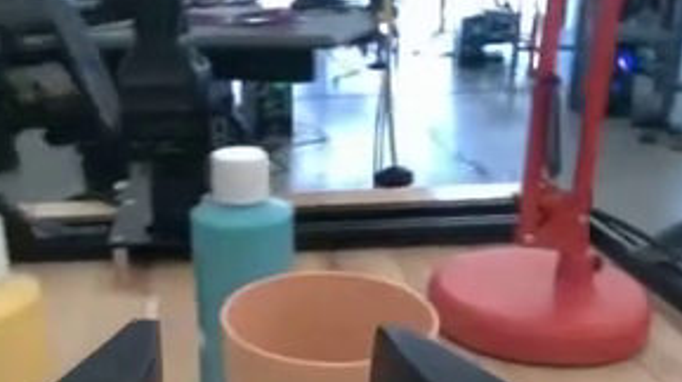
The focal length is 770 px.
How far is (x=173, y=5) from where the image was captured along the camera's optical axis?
613mm

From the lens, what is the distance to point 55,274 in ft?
2.061

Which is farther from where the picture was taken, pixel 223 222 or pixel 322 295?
pixel 223 222

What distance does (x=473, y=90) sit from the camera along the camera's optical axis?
17.956ft

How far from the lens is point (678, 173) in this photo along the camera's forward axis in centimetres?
404.0

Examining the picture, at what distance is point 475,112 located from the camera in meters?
5.137

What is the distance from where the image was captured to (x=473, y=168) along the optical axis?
12.778 feet

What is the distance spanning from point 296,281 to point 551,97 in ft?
0.938

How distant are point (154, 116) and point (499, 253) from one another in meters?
0.297

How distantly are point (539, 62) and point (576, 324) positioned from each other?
0.552 ft

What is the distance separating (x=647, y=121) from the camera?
496.0 centimetres

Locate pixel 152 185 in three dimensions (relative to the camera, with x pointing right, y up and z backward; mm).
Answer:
(-167, 5, -663)

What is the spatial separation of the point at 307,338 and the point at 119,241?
384 mm

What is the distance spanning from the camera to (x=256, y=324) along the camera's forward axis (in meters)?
0.289

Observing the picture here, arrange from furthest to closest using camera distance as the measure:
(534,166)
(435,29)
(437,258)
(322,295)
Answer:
(435,29), (437,258), (534,166), (322,295)

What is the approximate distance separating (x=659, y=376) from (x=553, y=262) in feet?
0.407

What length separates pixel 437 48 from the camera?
17.554 ft

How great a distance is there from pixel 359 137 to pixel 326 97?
1128 millimetres

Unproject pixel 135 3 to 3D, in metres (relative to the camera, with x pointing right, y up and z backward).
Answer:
(-0.164, 0.149, -0.608)

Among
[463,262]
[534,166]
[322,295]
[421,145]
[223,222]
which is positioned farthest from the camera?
[421,145]

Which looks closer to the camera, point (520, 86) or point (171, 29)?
point (171, 29)

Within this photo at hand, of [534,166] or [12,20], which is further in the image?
[534,166]

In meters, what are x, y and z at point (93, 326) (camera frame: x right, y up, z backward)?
(-0.182, -0.099, -0.537)
